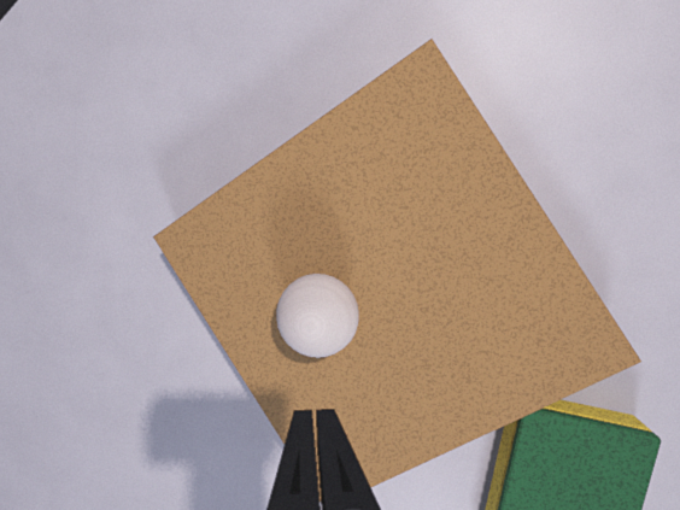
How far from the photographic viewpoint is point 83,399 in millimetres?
312

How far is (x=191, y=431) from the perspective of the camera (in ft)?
1.006

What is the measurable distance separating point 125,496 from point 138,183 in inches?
9.43

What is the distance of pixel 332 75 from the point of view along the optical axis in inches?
10.42

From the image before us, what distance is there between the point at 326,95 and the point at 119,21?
15.1cm

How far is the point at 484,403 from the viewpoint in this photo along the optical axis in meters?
0.245

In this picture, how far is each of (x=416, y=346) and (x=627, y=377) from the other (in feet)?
0.431

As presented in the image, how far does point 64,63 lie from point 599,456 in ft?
1.364

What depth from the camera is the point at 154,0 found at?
267 millimetres

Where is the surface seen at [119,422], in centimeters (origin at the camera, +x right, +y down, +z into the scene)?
(-16.8, 12.7, 31.2)

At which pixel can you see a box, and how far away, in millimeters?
(414, 268), 239 millimeters

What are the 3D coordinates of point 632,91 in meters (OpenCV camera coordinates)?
(0.159, -0.091, 0.253)

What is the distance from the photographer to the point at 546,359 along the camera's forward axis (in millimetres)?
239

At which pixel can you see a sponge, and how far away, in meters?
(570, 472), 0.259 meters

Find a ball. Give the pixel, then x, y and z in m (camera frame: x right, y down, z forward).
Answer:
(317, 315), at (-0.012, 0.028, 0.203)

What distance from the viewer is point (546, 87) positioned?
0.256 m

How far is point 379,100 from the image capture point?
0.228m
